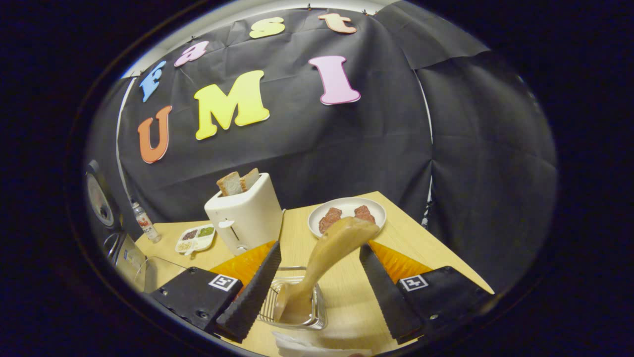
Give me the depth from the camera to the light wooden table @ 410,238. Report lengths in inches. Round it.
11in
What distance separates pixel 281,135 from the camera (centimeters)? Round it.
58cm
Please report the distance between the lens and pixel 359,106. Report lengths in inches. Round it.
23in
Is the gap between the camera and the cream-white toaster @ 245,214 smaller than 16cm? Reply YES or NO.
NO
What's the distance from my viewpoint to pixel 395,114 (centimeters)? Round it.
59cm
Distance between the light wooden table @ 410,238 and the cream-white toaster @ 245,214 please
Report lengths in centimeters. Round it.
34cm
